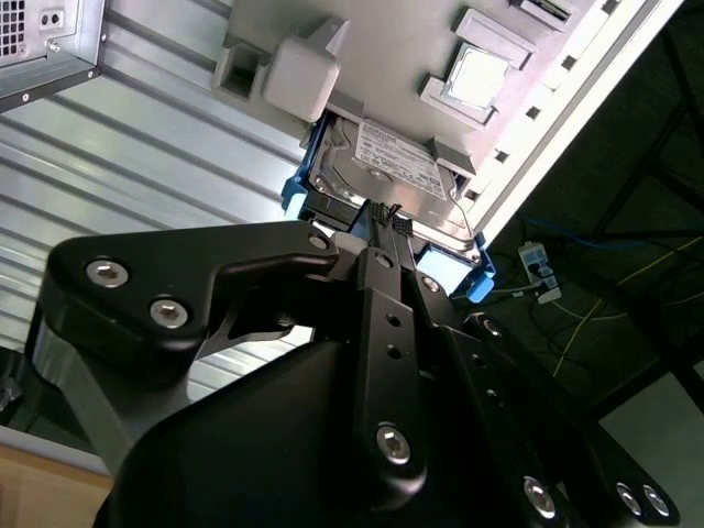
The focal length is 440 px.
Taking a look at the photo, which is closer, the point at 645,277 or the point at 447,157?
the point at 447,157

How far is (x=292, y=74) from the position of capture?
18.9cm

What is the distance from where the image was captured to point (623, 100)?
105.9 centimetres

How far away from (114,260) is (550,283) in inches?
55.93

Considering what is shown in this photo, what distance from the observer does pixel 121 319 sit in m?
0.066

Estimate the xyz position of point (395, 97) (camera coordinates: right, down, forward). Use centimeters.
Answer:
(3.4, -12.2, 32.2)

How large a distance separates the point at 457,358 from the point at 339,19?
275 mm

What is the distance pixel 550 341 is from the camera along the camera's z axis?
4.915 ft

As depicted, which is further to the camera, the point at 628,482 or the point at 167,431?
the point at 628,482

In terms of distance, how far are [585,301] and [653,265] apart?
0.218 metres

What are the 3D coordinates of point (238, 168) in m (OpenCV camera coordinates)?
(-0.095, -0.079, 0.368)

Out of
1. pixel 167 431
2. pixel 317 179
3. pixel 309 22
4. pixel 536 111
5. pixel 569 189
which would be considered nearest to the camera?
pixel 167 431

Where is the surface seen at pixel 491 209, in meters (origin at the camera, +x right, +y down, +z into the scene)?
(0.122, -0.045, 0.377)

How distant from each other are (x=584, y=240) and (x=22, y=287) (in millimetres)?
1206

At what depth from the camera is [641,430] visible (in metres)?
1.491

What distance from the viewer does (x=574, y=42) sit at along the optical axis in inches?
11.85

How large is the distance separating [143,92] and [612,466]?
373 mm

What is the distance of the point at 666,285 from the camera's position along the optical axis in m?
1.348

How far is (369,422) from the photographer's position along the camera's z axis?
0.066 m

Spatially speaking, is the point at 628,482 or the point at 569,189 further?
the point at 569,189

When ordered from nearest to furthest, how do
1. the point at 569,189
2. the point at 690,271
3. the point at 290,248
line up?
the point at 290,248 < the point at 569,189 < the point at 690,271

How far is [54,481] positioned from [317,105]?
1.105m

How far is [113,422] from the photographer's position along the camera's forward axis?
0.213 feet
